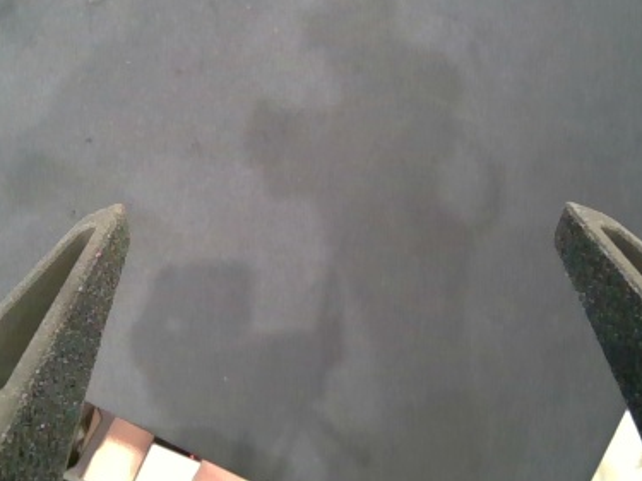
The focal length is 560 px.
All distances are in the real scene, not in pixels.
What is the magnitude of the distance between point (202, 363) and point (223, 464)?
0.219 ft

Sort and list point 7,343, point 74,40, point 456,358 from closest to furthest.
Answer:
point 7,343 < point 74,40 < point 456,358

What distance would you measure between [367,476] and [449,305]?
0.415ft

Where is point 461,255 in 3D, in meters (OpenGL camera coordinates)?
(0.094, -0.010, -0.380)

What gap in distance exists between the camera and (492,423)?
0.385m

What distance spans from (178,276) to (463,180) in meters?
0.198

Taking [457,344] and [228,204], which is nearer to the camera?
[228,204]

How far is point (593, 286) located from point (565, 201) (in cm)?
30.6

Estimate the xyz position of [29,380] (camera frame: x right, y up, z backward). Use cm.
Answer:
(-4.1, -2.0, -7.6)

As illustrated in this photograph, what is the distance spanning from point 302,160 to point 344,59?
72 mm

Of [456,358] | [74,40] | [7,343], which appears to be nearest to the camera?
[7,343]

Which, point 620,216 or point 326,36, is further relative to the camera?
point 620,216

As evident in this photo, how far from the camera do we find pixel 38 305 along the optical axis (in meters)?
0.093

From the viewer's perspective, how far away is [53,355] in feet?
0.274

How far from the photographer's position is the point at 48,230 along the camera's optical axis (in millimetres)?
331

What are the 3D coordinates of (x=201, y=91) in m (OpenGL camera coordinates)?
(-0.076, 0.094, -0.348)

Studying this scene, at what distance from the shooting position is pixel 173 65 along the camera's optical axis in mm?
344

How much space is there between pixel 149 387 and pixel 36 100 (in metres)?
0.190

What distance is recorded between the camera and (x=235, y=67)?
35.2 centimetres

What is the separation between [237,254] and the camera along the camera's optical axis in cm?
35.3

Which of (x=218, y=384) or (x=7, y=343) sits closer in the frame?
(x=7, y=343)

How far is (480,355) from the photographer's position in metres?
0.383

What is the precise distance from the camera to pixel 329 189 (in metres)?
0.363
